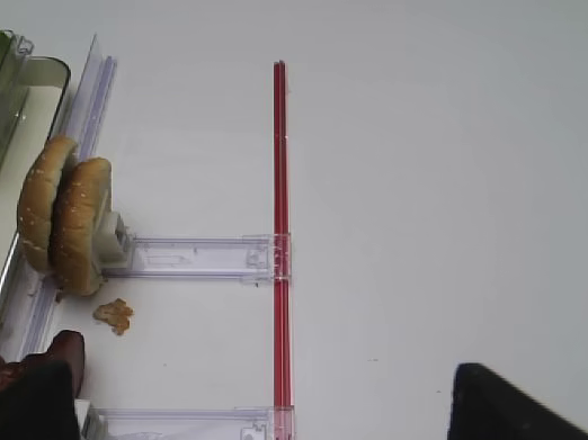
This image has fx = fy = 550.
Input: left or right of the gripper, the crumb? Tell me briefly.
Output: The crumb is positioned to the gripper's left.
Input: In the approach direction, what's the distance between the fingertips and the crumb, in centimeters? Tell me briefly.
Output: The crumb lies ahead of the gripper tips, along the gripper axis, by 21.9 centimeters.
